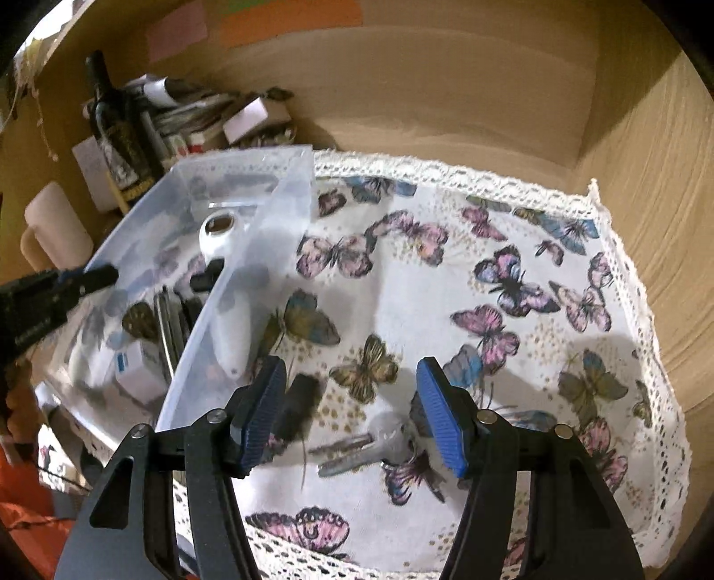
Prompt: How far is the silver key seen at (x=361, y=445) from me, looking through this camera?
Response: 5.6 inches

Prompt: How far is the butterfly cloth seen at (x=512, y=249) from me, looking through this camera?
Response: 9.1 inches

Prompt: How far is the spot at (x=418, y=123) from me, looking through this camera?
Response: 12.4 inches

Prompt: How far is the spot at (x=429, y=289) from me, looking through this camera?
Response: 8.3 inches

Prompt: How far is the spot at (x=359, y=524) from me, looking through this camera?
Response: 4.4 inches

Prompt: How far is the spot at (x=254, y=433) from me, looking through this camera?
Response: 2.9 inches

